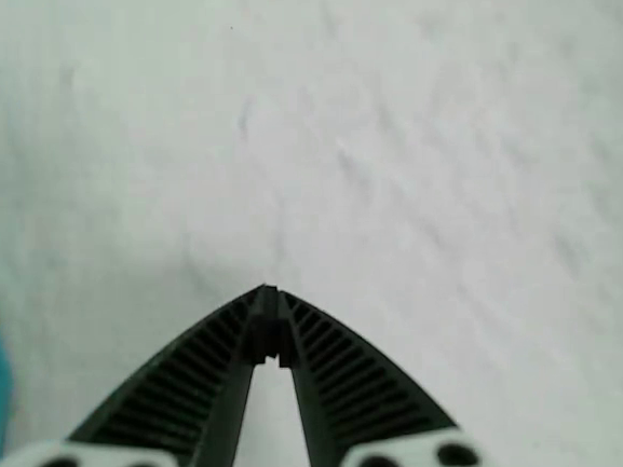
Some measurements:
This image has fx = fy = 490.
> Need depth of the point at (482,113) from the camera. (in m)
0.159 metres
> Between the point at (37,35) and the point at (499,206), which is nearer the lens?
the point at (499,206)
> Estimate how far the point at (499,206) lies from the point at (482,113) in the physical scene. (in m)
0.031 metres
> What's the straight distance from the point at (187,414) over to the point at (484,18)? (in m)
0.151 metres
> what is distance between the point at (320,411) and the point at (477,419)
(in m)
0.080 metres
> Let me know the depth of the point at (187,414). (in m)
0.086 metres
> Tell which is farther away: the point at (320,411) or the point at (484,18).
the point at (484,18)
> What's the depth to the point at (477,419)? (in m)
0.147 metres
